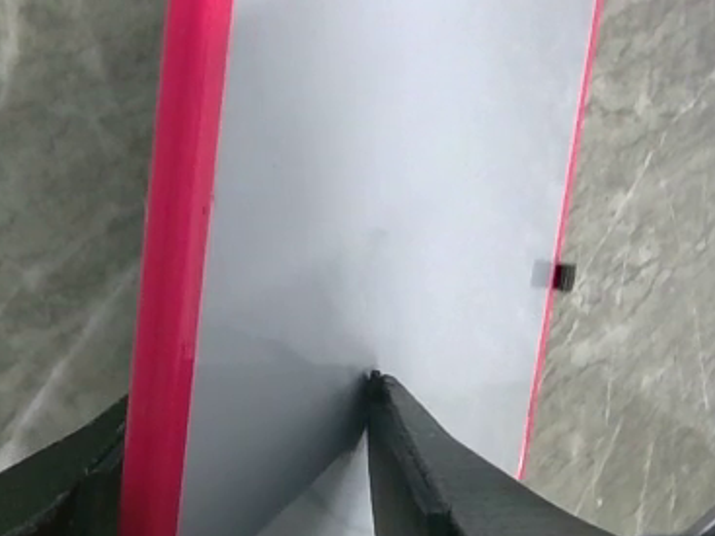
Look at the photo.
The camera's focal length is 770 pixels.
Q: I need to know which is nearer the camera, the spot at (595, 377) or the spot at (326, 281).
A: the spot at (326, 281)
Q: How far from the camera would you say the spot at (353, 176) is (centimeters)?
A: 13.2 centimetres
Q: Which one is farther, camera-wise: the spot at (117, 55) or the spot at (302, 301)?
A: the spot at (117, 55)
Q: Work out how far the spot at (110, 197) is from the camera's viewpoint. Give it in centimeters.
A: 26.2 centimetres
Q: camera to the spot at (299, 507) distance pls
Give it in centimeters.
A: 13.3 centimetres
